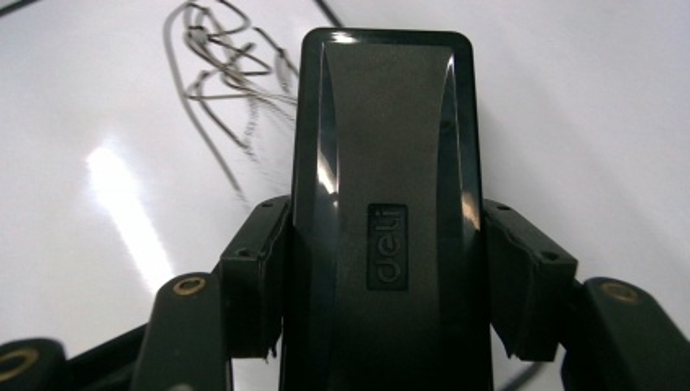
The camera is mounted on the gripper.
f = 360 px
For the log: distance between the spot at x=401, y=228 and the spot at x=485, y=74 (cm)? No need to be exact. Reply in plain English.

The actual distance between the spot at x=401, y=228 and the spot at x=485, y=74 is close to 9 cm.

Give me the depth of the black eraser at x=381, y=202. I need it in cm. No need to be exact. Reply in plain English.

From the lens, the black eraser at x=381, y=202 is about 8 cm away.

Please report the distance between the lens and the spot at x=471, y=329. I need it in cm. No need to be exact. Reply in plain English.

The distance from the camera to the spot at x=471, y=329 is 7 cm.

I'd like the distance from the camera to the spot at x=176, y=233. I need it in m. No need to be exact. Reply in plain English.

Relative to the camera, the spot at x=176, y=233 sits at a depth of 0.12 m.

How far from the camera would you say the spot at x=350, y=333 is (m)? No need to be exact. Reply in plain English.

The estimated depth of the spot at x=350, y=333 from the camera is 0.07 m.

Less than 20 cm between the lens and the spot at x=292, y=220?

yep

